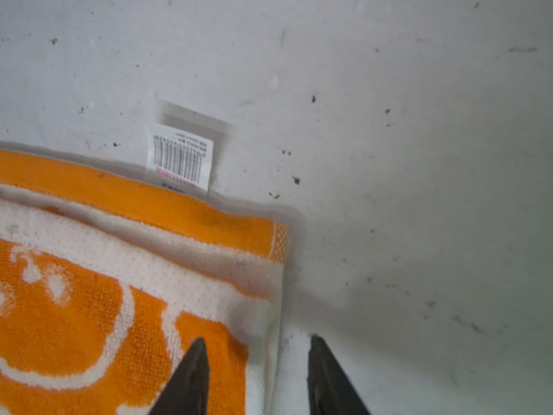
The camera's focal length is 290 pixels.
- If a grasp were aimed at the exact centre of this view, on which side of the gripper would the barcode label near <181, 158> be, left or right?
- Left.
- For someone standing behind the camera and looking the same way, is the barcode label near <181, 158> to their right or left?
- Left.
